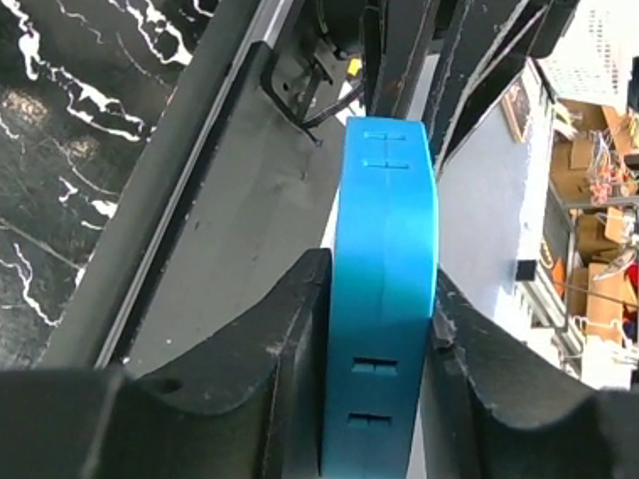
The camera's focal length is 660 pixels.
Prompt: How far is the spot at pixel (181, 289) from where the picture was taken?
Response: 383 mm

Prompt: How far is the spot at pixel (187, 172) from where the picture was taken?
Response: 402 mm

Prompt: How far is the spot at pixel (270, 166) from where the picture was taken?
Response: 445 mm

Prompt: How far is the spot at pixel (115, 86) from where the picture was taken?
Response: 351 mm

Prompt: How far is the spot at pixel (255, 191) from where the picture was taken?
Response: 433 mm

